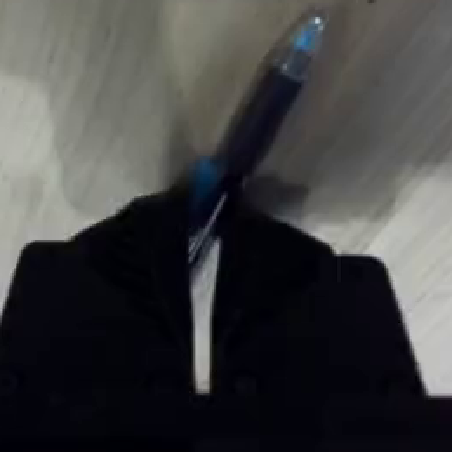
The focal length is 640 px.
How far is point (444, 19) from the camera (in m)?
0.164
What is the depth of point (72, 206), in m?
0.207
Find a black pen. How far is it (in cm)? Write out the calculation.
Pixel: (261, 108)
Endpoints: (229, 124), (269, 149)
Size in pixels = √((269 − 229)² + (149 − 124)²) = 47 px
Real size ≈ 1.4 cm
Distance = focal length × real size ÷ size in pixels = 640 × 1.4 ÷ 47 = 19.1 cm
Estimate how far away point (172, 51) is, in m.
0.173
